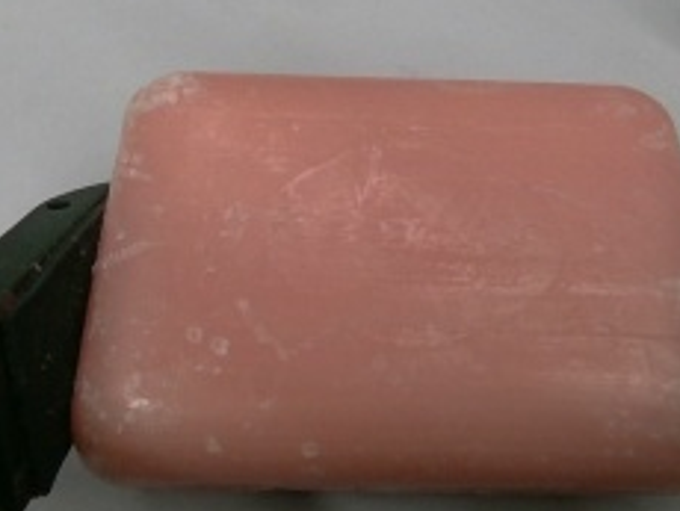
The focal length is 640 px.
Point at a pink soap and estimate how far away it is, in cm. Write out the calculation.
Pixel: (409, 299)
Edge pixels: (411, 486), (423, 81)
Size in the image = sqrt((423 - 411)**2 + (486 - 81)**2) = 405 px
Physical size ~ 4.8 cm
Distance = focal length * physical size / size in the image = 640 * 4.8 / 405 = 7.6 cm
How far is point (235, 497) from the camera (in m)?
0.08
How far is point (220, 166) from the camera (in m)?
0.08
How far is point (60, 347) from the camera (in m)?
0.07
